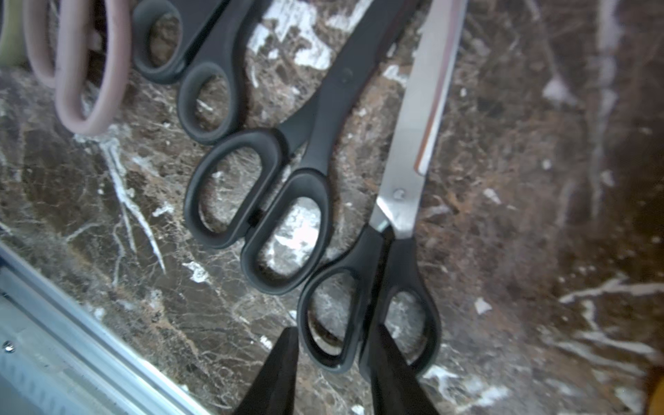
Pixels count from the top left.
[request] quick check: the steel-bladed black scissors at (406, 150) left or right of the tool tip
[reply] right
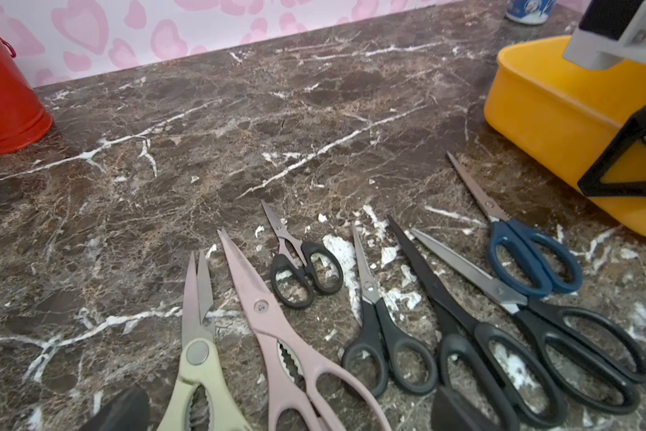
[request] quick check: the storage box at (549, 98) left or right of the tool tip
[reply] right
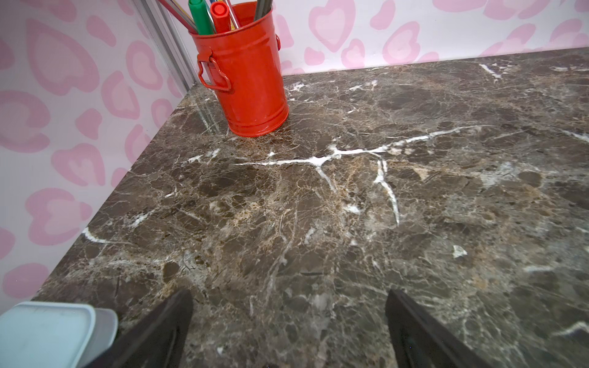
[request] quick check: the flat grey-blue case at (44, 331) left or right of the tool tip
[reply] left
